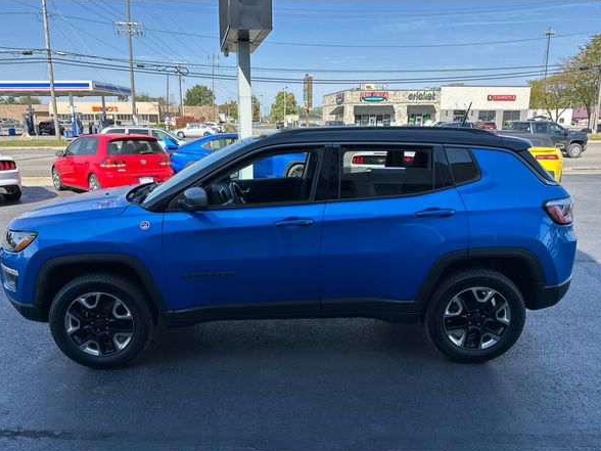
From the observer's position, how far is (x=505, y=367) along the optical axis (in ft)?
11.8

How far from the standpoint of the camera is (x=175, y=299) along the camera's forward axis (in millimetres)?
3376

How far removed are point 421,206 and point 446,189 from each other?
0.25m

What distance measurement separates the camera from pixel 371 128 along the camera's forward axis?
3625mm

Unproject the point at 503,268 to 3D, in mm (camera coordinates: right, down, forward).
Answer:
(1632, 346, 3654)

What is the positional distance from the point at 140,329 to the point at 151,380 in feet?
1.28

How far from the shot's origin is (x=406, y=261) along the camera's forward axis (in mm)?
3374

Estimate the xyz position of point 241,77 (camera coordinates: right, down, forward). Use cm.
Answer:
(-115, -290, 879)

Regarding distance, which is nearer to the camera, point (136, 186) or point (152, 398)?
point (152, 398)

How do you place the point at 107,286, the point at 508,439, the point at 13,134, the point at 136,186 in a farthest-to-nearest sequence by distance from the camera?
the point at 13,134 → the point at 136,186 → the point at 107,286 → the point at 508,439

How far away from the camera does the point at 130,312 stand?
3.40 metres

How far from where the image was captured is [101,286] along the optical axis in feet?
10.9

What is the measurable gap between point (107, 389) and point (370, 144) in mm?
2674

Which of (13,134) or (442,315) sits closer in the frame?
(442,315)

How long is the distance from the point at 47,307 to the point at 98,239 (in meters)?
0.76

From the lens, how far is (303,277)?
11.1 ft

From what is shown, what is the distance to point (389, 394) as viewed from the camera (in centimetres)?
321

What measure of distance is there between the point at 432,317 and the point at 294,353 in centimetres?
116

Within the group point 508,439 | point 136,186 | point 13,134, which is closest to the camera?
point 508,439

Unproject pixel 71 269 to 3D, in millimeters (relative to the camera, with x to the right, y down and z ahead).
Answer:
(-1740, 333, 3382)

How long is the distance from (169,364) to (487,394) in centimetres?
241

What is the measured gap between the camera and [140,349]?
348 cm
